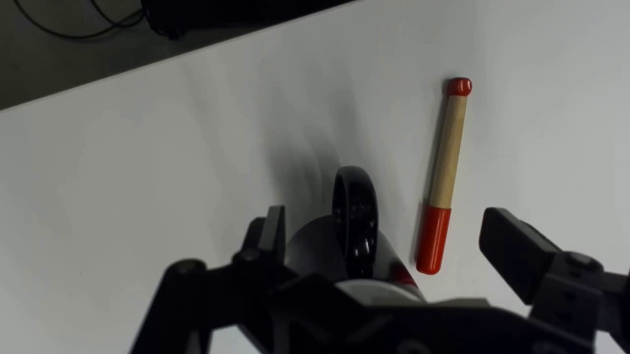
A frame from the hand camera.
Estimate how far from the lens the red-and-tan stick is. Answer in centimeters. Just the number.
Answer: 25.3
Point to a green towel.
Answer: no green towel in this image
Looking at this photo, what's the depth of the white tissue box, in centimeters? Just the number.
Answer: not in the image
